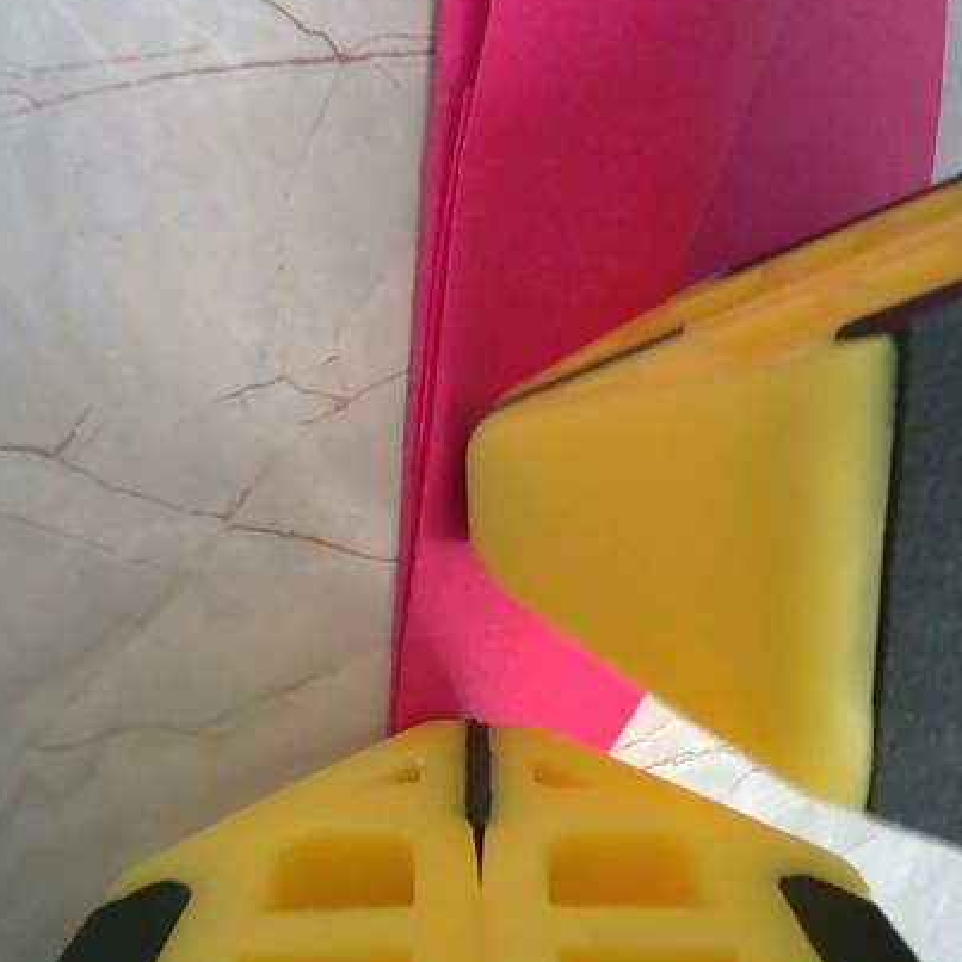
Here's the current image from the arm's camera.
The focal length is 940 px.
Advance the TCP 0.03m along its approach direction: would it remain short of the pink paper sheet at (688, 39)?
Yep
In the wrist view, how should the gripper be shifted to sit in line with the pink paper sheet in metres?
Right by 0.024m, then up by 0.065m
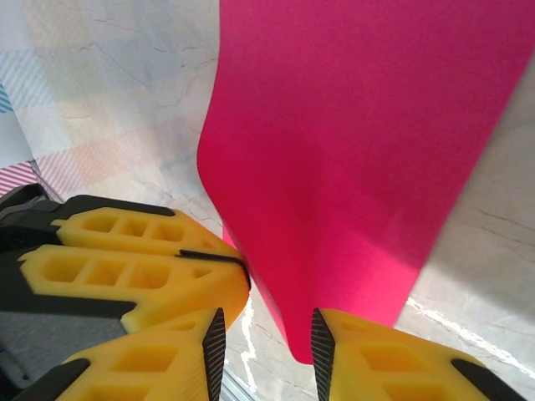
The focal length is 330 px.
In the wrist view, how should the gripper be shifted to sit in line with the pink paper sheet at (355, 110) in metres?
Right by 0.025m, then up by 0.054m
